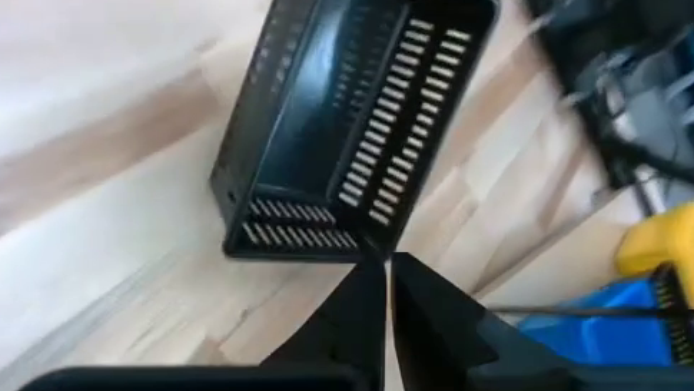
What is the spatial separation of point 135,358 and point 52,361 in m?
0.033

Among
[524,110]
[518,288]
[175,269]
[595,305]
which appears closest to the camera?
[175,269]

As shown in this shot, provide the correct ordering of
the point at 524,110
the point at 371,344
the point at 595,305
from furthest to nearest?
1. the point at 524,110
2. the point at 595,305
3. the point at 371,344

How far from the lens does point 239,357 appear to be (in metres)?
0.245

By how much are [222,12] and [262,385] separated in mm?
289

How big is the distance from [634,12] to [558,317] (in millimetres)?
446

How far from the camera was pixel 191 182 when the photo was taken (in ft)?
0.814

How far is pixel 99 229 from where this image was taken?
0.214 meters

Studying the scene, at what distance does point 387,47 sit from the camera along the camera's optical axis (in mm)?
252

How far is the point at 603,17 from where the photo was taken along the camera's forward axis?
570 mm

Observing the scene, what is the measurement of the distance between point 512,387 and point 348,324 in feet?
0.099

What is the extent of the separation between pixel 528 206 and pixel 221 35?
35.4cm

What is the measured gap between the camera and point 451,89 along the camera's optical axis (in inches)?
9.16

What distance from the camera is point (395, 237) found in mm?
252

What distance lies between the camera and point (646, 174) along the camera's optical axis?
0.647 m

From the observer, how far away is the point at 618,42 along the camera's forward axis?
1.852ft

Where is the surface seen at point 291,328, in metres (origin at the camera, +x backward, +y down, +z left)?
(-0.269, 0.077, 0.033)

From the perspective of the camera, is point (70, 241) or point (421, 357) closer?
point (421, 357)

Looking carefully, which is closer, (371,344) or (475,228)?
(371,344)

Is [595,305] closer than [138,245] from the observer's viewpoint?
No

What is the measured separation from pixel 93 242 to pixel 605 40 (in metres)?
0.605

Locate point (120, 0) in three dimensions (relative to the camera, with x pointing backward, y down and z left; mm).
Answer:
(-244, -104, 120)

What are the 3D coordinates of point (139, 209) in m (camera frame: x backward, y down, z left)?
(-0.227, 0.007, 0.102)
